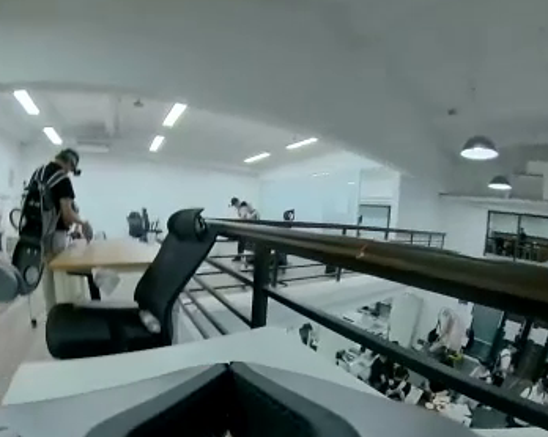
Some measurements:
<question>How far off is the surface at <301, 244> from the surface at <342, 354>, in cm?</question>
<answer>462.8 cm or so.</answer>
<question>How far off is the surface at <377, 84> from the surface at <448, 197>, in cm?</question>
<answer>438.5 cm or so.</answer>
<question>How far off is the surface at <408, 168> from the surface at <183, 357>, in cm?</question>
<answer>519.9 cm or so.</answer>
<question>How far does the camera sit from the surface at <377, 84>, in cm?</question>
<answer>Depth: 343.3 cm.</answer>
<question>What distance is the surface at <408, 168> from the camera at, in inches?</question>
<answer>Estimated at 179.3 in.</answer>
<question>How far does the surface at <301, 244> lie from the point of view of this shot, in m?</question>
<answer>It's roughly 0.704 m from the lens.</answer>
